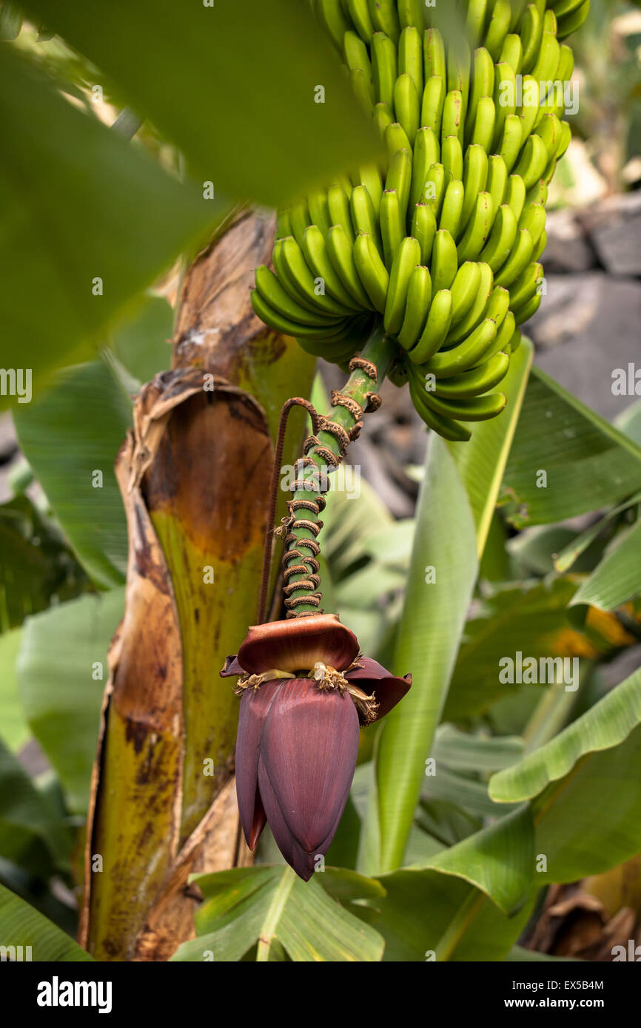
Along its longest axis, the purple banana blossom at (303, 729) measures 9.0in.
Measured from the camera, the purple banana blossom at (303, 729) is 37.1in away.
The distance between the lens and the unripe banana at (400, 282) is 43.3in.
